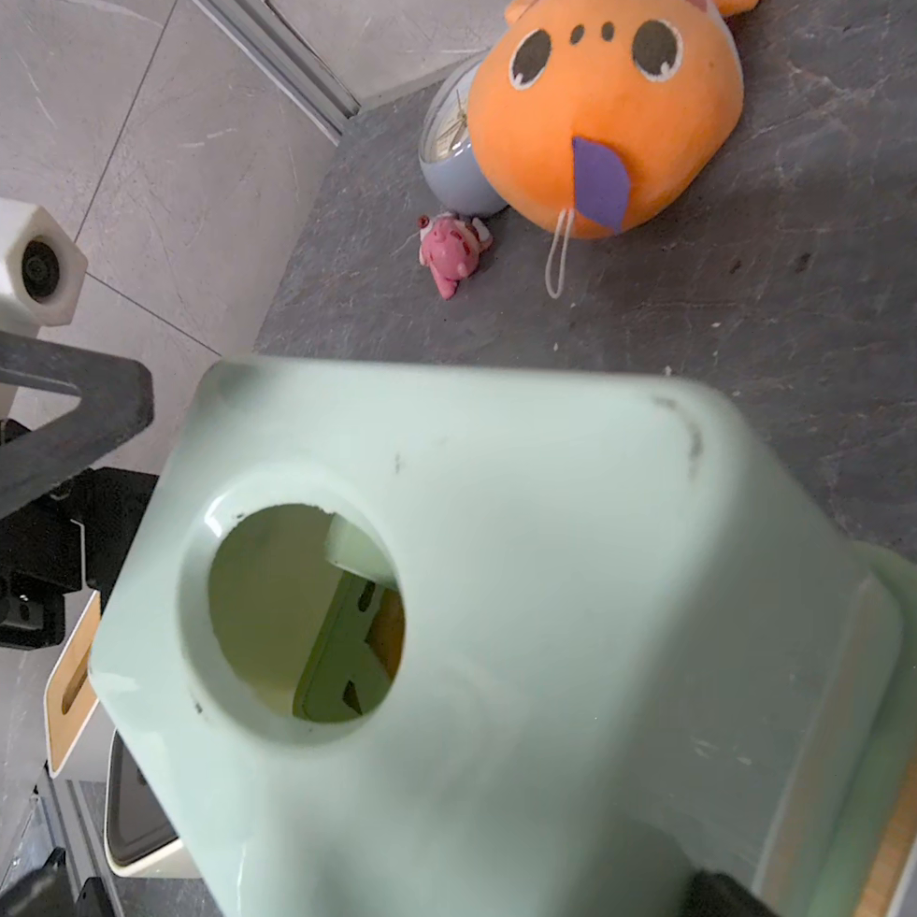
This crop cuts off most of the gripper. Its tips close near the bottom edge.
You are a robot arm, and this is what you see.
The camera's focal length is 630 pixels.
Relative to my fingertips, how far to the side is the pink toy at pixel (454, 243)? Tell me briefly. Around 4.0 cm right.
From the gripper's perspective, how far above or below its aim is the pink toy at pixel (454, 243)? Answer in a sentence. Shift 6.8 cm up to line up.
How far in front of the end effector tip, along its axis, is the pink toy at pixel (454, 243)? Tell me briefly. 38.7 cm.
